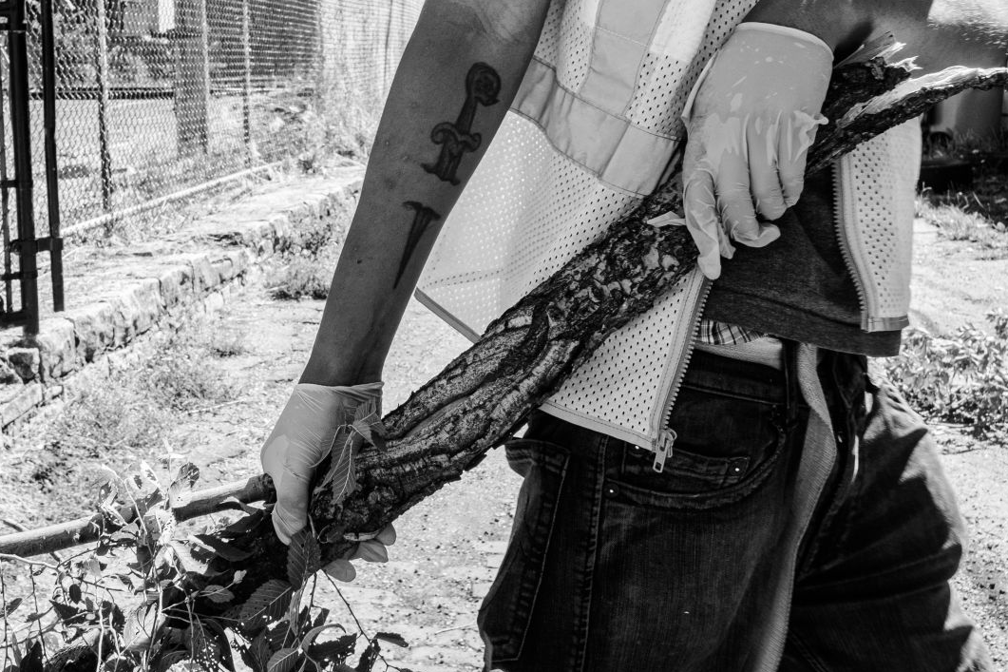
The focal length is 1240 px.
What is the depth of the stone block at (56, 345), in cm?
480.5
